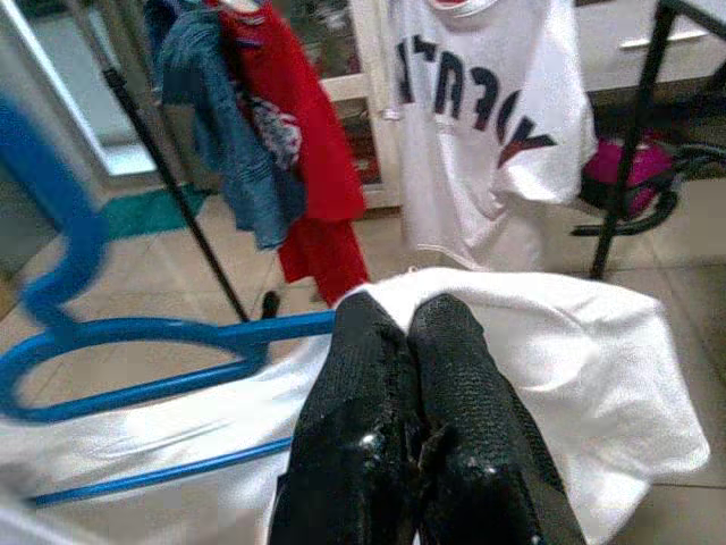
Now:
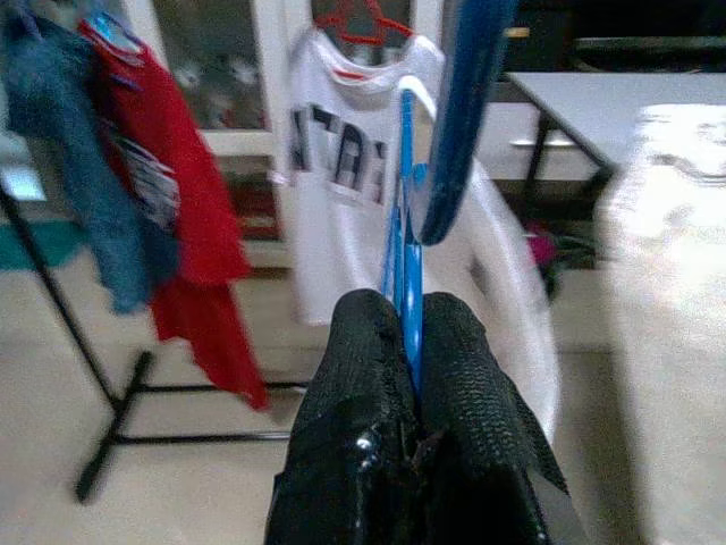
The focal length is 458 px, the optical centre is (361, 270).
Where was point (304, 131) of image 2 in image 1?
[408, 63]
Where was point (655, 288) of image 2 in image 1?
out of view
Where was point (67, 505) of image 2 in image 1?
hidden
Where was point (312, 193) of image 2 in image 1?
[417, 125]
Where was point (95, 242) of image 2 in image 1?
[241, 187]
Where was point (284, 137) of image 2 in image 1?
[388, 73]
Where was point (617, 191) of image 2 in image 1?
out of view
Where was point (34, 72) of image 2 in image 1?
[180, 45]
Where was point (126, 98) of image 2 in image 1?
[249, 56]
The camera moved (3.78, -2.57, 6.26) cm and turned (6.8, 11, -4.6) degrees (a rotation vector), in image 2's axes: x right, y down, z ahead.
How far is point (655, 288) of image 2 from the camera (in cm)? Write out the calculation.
Same point in image 1: out of view, so can't triangulate
Depth by eye ≈ 31.4 cm
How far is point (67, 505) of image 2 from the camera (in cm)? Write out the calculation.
Same point in image 1: hidden, so can't triangulate
Depth by eye ≈ 88.0 cm
